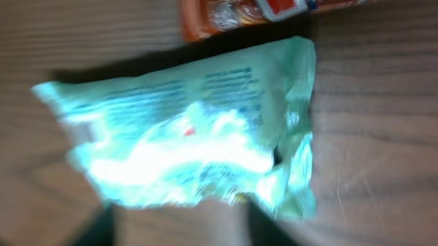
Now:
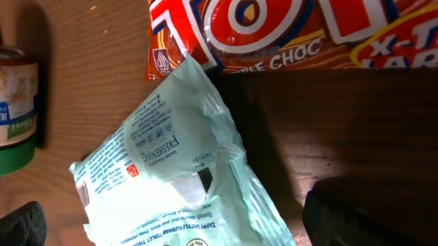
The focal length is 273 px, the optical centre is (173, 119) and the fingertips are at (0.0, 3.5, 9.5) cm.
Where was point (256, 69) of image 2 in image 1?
[357, 2]
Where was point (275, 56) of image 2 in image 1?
out of view
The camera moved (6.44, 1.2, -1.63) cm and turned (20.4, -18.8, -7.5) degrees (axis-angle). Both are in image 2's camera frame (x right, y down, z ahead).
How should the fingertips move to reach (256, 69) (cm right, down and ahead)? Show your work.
Same point in image 1: (357, 2)
Lens distortion: small
With the camera's turn undone = (357, 2) rotated by (-20.4, 18.8, 7.5) degrees = (517, 122)
Disparity in x = 517 − 256 = 261 px
Pixels from centre = 517 − 173 = 344 px
Depth = (focal length × move right − pixels from centre × move ahead) ÷ disparity = (273 × 6.44 − 344 × (-1.63)) ÷ 261 = (1758.12 − (-560.72)) ÷ 261 = 2318.84 ÷ 261 = 8.9 cm
Right of the camera = (x − centre x) × depth ÷ focal length = (256 − 173) × 8.9 ÷ 273 = 2.7 cm
Down from the camera = (y − centre y) × depth ÷ focal length = (69 − 119) × 8.9 ÷ 273 = -1.6 cm
Offset = (right, down, depth) − fingertips = (2.7, -1.6, 8.9) − (0.0, 3.5, 9.5) = (2.7, -5.1, -0.6) cm
Is that point where the fingertips would close? no
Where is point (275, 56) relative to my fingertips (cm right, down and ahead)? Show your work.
Same point in image 1: out of view, so can't triangulate
Depth by eye ≈ 8.1 cm
Right of the camera = (x − centre x) × depth ÷ focal length = (275 − 173) × 8.1 ÷ 273 = 3.0 cm
Down from the camera = (y − centre y) × depth ÷ focal length = (56 − 119) × 8.1 ÷ 273 = -1.9 cm
Offset = (right, down, depth) − fingertips = (3.0, -1.9, 8.1) − (0.0, 3.5, 9.5) = (3.0, -5.4, -1.4) cm
Is that point where the fingertips would close? no
